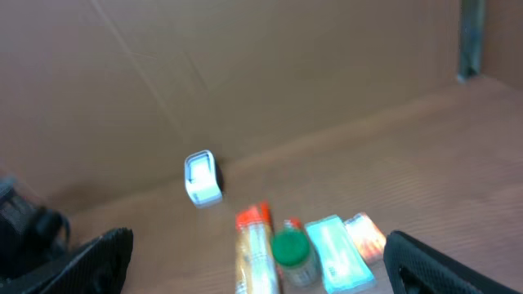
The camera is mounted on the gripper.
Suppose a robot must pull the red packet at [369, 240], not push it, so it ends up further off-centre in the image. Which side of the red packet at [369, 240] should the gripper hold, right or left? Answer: Right.
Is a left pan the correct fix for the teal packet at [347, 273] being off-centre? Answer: No.
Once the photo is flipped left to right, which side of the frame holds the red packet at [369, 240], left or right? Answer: Left.
